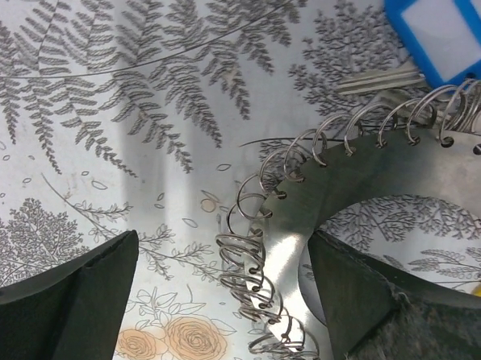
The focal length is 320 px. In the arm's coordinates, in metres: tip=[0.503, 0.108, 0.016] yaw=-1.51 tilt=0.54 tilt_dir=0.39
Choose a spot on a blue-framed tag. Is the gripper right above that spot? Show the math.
Blue-framed tag: pixel (438, 31)
Where the gripper would land: (228, 227)
Gap right in the picture ≈ 0.077 m
Gap up in the picture ≈ 0.085 m
Picture right, in the arm's axes = (cos(yaw), sin(yaw)) = (cos(-1.51), sin(-1.51)) = (0.061, -0.998)
Picture up, in the arm's axes = (-sin(yaw), cos(yaw)) = (0.998, 0.061)
Move = gap right × picture right + gap up × picture up = 0.077 × (0.061, -0.998) + 0.085 × (0.998, 0.061) = (0.090, -0.072) m
Goal = tip + move = (0.503, 0.108) + (0.090, -0.072) = (0.593, 0.036) m
Length of the move = √(0.090² + (-0.072)²) = 0.115 m
Lined up (within 0.02 m)? 0.115 ≥ 0.02, so no
